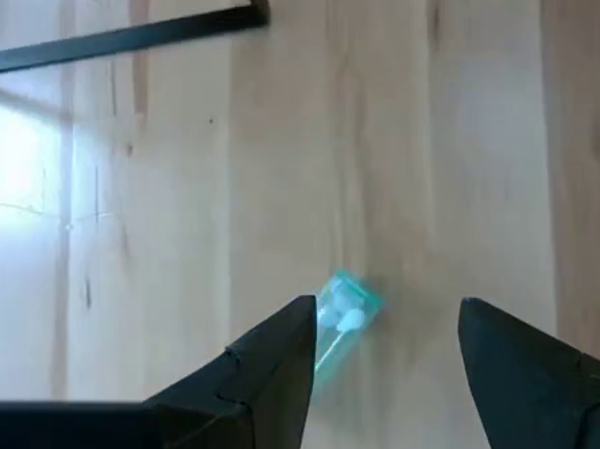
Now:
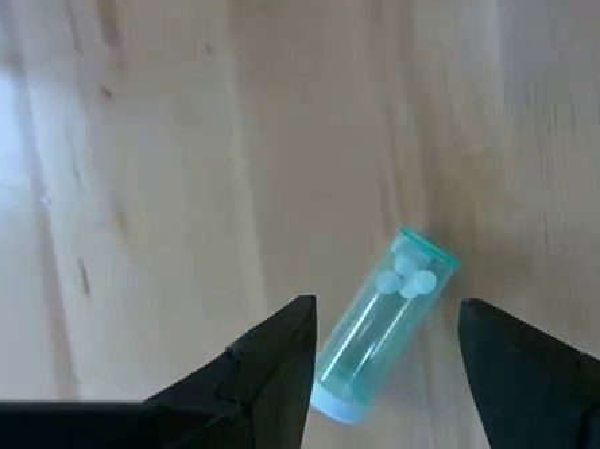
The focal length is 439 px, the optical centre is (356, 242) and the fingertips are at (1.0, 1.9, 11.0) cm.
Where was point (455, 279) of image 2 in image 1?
[380, 317]
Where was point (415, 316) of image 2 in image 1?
[345, 347]
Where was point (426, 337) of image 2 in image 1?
[356, 365]
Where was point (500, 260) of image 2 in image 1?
[419, 304]
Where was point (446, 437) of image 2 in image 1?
out of view
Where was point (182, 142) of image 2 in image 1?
[182, 189]
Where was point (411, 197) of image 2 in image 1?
[353, 249]
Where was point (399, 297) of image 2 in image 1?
[335, 330]
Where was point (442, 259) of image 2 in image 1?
[370, 300]
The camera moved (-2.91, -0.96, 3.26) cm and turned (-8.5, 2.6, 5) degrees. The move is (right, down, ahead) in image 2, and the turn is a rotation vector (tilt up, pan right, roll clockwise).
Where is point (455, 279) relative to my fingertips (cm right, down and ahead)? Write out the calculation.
Same point in image 1: (380, 317)
Lens distortion: small
Corrected for the turn = (380, 317) rotated by (8.5, -2.6, -5) degrees = (363, 250)
Parallax in x = 363 - 455 = -92 px
Pixels from centre = 363 - 356 = 7 px
Depth = (focal length · move right - pixels from centre · move ahead) / parallax = (439 · (-2.91) - 7 · 3.26) / (-92) = (-1277.49 - 22.82) / (-92) = -1300.31 / (-92) = 14.1 cm
Right of the camera = (x - centre x) · depth / focal length = (455 - 356) · 14.1 / 439 = 3.2 cm
Down from the camera = (y - centre y) · depth / focal length = (279 - 242) · 14.1 / 439 = 1.2 cm
Offset = (right, down, depth) - fingertips = (3.2, 1.2, 14.1) - (1.0, 1.9, 11.0) = (2.2, -0.7, 3.1) cm
Between the fingers? no
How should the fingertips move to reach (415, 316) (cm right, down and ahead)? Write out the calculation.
Same point in image 1: (345, 347)
Lens distortion: small
Corrected for the turn = (345, 347) rotated by (8.5, -2.6, -5) degrees = (332, 282)
Parallax in x = 332 - 415 = -83 px
Pixels from centre = 332 - 356 = -24 px
Depth = (focal length · move right - pixels from centre · move ahead) / parallax = (439 · (-2.91) - (-24) · 3.26) / (-83) = (-1277.49 - (-78.24)) / (-83) = -1199.25 / (-83) = 14.4 cm
Right of the camera = (x - centre x) · depth / focal length = (415 - 356) · 14.4 / 439 = 1.9 cm
Down from the camera = (y - centre y) · depth / focal length = (316 - 242) · 14.4 / 439 = 2.4 cm
Offset = (right, down, depth) - fingertips = (1.9, 2.4, 14.4) - (1.0, 1.9, 11.0) = (0.9, 0.5, 3.4) cm
Between the fingers? no
